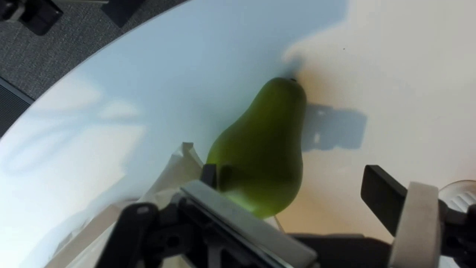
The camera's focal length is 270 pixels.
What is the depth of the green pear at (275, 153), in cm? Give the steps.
Actual size ≈ 5.4 cm
Endpoints: (237, 119), (301, 176)
Apparent size = √((301 - 237)² + (176 - 119)²) = 86 px
Distance from the camera = focal length · actual size / apparent size = 270 · 5.4 / 86 = 17.0 cm
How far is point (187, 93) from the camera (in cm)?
19.7
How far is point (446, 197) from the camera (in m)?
0.244
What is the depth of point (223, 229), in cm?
8.8
